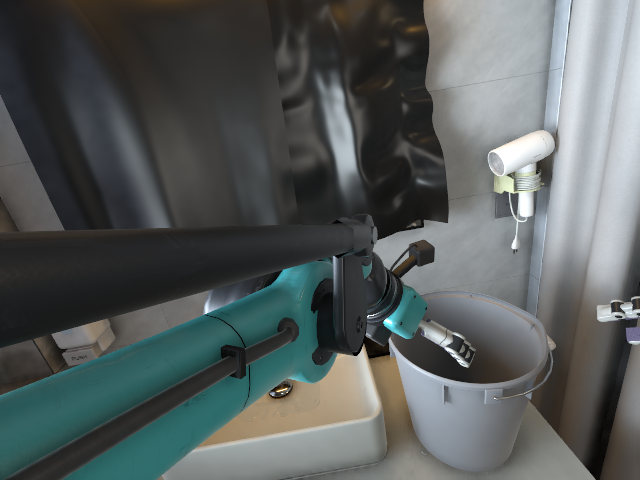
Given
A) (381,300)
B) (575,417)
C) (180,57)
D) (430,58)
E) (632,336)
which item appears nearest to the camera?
(381,300)

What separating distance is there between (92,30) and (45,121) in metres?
0.24

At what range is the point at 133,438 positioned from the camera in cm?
9.0

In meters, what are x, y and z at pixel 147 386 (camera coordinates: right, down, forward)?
(-0.056, 0.047, 0.098)

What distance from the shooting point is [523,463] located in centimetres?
58.9

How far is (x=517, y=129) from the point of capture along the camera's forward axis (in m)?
0.83

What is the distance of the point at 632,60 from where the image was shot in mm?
541

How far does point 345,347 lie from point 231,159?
0.69 meters

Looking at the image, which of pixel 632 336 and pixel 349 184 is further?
pixel 349 184

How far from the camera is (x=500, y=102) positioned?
31.62 inches

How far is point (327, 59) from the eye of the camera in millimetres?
694

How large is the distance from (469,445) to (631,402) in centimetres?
45.0

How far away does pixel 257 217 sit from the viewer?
830 mm

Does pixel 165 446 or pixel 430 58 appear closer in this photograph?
pixel 165 446

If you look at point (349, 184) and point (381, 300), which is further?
point (349, 184)

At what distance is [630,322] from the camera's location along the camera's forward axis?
770 millimetres

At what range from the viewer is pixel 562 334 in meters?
0.91

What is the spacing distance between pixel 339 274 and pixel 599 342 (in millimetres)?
891

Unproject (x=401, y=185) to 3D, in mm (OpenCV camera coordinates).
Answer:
(218, -145, 803)

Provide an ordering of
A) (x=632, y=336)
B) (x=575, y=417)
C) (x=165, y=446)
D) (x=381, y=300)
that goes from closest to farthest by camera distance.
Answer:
(x=165, y=446) < (x=381, y=300) < (x=632, y=336) < (x=575, y=417)

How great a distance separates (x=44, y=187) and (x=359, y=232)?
951 millimetres

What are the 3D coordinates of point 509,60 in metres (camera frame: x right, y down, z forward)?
(0.485, -0.459, 0.769)

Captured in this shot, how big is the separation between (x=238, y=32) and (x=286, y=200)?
1.297 ft
